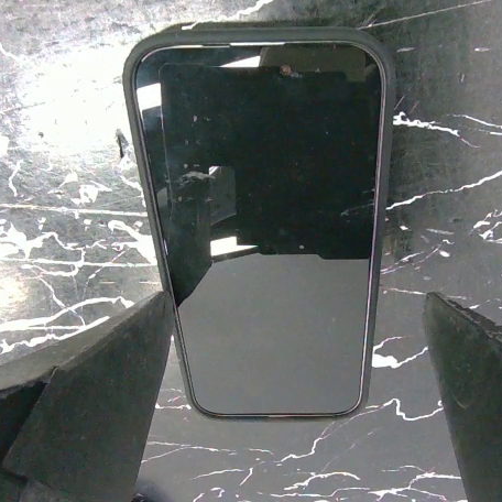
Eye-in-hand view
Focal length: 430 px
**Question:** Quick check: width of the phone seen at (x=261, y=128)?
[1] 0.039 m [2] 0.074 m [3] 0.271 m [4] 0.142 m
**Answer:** 2

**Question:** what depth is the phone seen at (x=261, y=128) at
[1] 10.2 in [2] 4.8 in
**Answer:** 2

